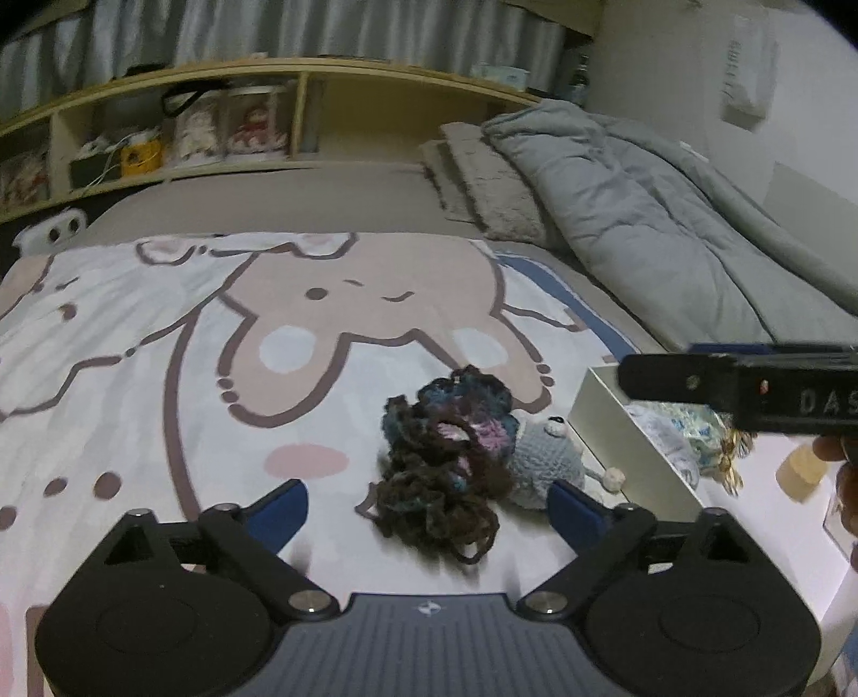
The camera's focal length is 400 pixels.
Input: The dark scrunchie width in metres? Number only.
Output: 0.062
Input: What's the span of the dark scrunchie along its longest direction in metres? Number only.
Output: 0.096
Input: Depth estimate for the dark scrunchie, please. In metres, please. Number only.
Output: 0.186
